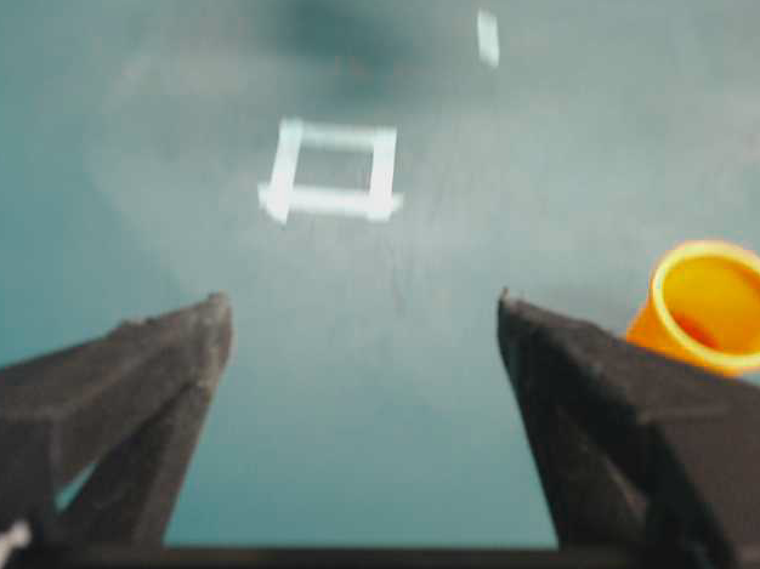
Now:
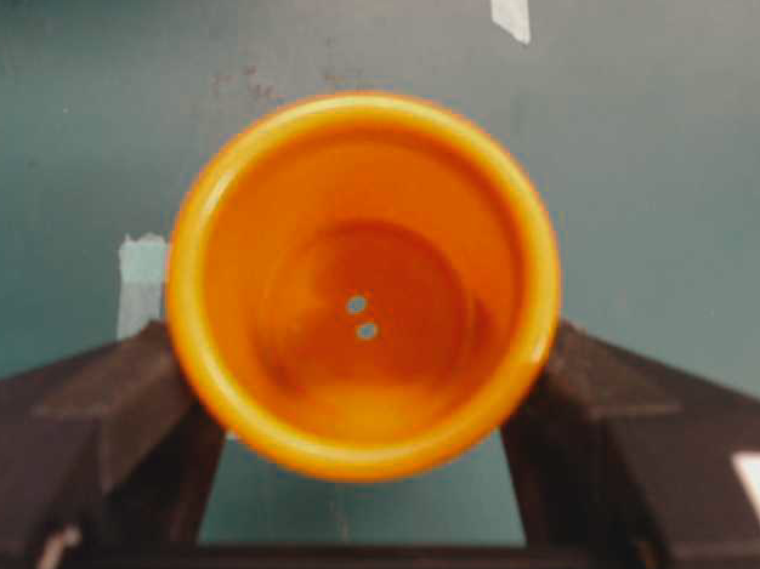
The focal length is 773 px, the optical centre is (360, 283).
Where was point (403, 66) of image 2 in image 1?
[426, 63]
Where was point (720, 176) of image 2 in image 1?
[590, 120]
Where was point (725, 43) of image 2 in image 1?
[593, 67]
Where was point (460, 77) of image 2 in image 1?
[455, 69]
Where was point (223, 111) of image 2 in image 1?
[333, 72]
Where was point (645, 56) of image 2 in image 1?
[551, 69]
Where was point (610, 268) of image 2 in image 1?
[531, 153]
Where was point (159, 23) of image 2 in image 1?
[302, 36]
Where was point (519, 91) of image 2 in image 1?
[485, 78]
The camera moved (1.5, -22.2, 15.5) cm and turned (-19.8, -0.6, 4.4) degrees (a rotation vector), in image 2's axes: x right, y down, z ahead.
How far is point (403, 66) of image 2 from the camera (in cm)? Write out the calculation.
Same point in image 1: (426, 63)
Lens distortion: small
Corrected for the turn = (426, 63) rotated by (19.8, 0.6, -4.4) degrees = (415, -278)
Disparity in y = -278 - 66 = -344 px
Pixels from centre = -278 - 283 = -561 px
Depth = (focal length * move down - pixels from centre * move ahead) / disparity = (773 * (-22.2) - (-561) * 15.5) / (-344) = (-17160.6 - (-8695.5)) / (-344) = -8465.1 / (-344) = 24.6 cm
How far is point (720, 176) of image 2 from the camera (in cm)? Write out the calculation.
Same point in image 1: (590, 120)
Lens distortion: small
Corrected for the turn = (590, 120) rotated by (19.8, 0.6, -4.4) degrees = (609, -217)
Disparity in y = -217 - 176 = -393 px
Pixels from centre = -217 - 283 = -500 px
Depth = (focal length * move down - pixels from centre * move ahead) / disparity = (773 * (-22.2) - (-500) * 15.5) / (-393) = (-17160.6 - (-7750)) / (-393) = -9410.6 / (-393) = 23.9 cm
